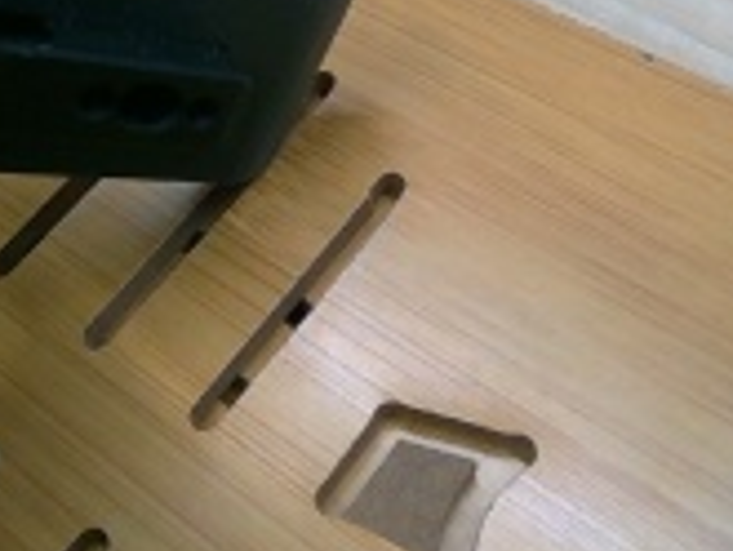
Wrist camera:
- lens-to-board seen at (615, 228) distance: 9.0 cm
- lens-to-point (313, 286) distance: 9.3 cm
